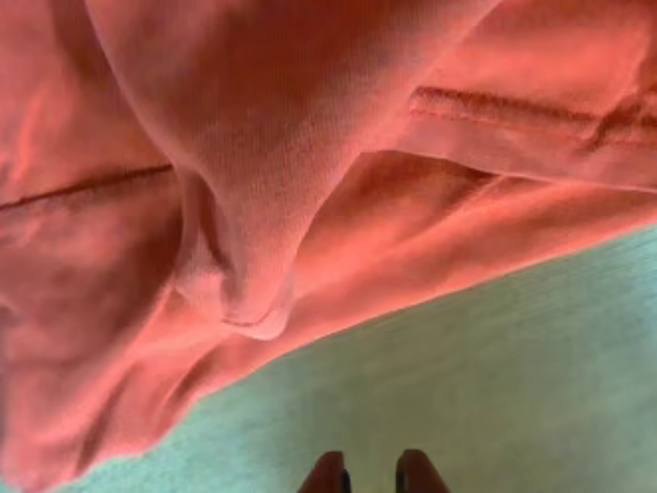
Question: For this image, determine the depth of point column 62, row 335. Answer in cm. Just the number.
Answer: 16.5

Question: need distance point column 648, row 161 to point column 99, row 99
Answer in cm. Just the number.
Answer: 13.2

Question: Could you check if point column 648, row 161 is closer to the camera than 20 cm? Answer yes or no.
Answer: Yes.

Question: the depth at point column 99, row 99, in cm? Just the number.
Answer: 14.5

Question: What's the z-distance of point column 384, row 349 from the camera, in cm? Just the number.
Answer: 21.7

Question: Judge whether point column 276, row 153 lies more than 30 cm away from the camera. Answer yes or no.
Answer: No.

